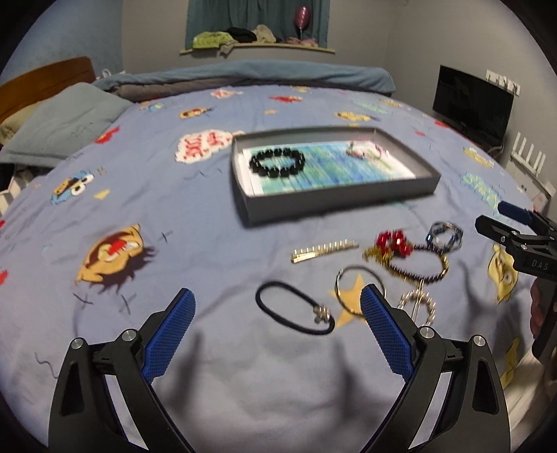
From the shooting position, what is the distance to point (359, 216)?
233 mm

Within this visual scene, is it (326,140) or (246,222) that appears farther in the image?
(326,140)

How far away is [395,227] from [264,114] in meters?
0.482

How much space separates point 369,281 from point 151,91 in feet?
4.073

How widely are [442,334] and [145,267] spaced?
0.917 feet

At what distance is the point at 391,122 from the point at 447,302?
60.1 centimetres

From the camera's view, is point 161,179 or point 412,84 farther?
point 412,84

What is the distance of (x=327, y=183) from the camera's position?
0.926ft

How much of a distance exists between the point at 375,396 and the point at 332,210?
0.193m

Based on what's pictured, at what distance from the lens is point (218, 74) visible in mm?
866

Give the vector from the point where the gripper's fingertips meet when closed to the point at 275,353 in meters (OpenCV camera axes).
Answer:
(-0.002, 0.050, 0.001)

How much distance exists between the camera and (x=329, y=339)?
139 mm

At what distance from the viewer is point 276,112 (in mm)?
553

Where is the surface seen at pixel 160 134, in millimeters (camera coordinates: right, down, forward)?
(-293, -236, 435)

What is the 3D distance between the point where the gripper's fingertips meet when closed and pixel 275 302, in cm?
3.5

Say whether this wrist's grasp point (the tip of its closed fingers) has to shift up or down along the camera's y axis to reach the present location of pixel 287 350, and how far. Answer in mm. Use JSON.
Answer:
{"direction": "down", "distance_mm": 49}

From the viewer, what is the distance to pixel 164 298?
15.0 centimetres

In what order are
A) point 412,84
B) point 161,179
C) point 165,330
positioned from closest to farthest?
1. point 165,330
2. point 161,179
3. point 412,84

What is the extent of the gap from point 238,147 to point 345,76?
1.064 metres

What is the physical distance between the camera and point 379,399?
103 mm

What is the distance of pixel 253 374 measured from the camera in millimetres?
120

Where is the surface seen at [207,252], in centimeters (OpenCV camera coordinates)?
(-6.8, 2.2, 19.7)

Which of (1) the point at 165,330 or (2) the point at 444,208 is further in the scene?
(2) the point at 444,208

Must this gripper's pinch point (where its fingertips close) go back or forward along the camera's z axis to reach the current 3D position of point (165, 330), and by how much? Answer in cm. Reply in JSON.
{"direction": "back", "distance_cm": 5.8}

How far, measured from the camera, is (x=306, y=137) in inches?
14.31

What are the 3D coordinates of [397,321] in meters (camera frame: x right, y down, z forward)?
(0.050, 0.038, 0.073)

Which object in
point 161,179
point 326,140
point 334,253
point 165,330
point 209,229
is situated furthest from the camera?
point 326,140
